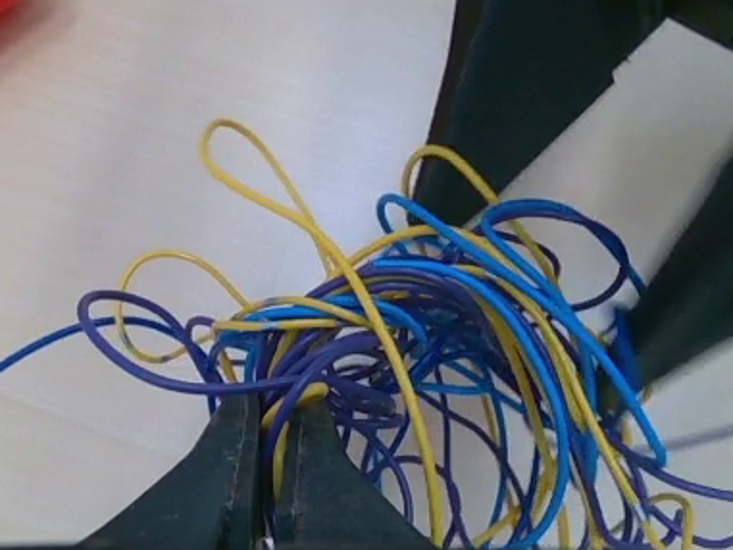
<question>How far is the surface at (120, 406) to the surface at (539, 297)? Report lengths in mm. Reply in plain English.</question>
<answer>Straight-line distance, the surface at (120, 406) to the surface at (539, 297): 178 mm.</answer>
<question>Between the surface at (202, 200) and the surface at (99, 372), what's the distance? Report lengths in mm. Answer in a sentence.</question>
<answer>The distance separating the surface at (202, 200) and the surface at (99, 372) is roughly 75 mm.</answer>
<question>What's the camera depth reading for the surface at (101, 418)? Report lengths in mm. Answer in a sentence.</question>
<answer>In this image, the depth of the surface at (101, 418) is roughly 261 mm.</answer>
<question>Seen from the camera, which is farther off, the surface at (539, 297) or the surface at (70, 370)? Answer in a sentence.</question>
<answer>Out of the surface at (539, 297) and the surface at (70, 370), the one further from the camera is the surface at (70, 370).</answer>
